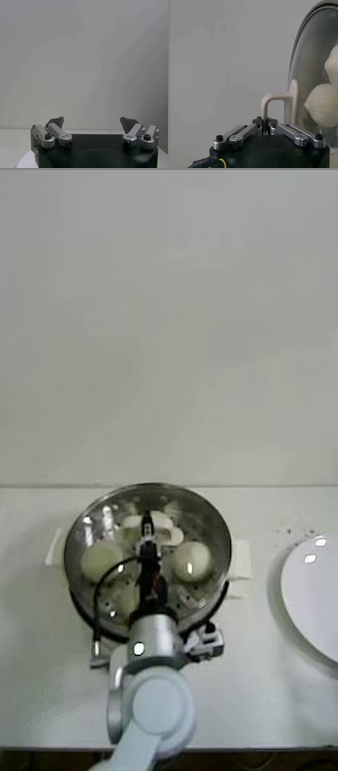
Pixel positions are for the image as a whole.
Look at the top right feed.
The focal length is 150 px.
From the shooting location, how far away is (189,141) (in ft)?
1.944

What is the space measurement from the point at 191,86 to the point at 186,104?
2.77 inches

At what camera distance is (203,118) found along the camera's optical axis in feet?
1.890

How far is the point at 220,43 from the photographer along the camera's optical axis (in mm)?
532

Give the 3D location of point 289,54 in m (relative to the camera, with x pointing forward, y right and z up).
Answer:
(0.535, 0.127, 0.105)

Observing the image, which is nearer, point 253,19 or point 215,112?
point 253,19

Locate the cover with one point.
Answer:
(329, 64)

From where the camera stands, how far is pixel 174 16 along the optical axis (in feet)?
1.703

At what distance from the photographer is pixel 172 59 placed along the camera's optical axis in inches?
21.33

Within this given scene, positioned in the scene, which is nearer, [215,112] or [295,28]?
[295,28]

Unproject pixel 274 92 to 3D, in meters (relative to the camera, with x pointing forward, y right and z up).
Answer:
(0.557, 0.077, -0.031)

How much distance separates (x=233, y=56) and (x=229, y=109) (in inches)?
7.79

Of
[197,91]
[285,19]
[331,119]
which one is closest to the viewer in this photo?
[331,119]

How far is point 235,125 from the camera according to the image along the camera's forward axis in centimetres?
58.2

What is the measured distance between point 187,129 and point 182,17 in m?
0.412

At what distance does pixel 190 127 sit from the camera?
1.909 feet

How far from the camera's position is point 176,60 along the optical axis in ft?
1.777

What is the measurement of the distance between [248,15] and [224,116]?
373 millimetres
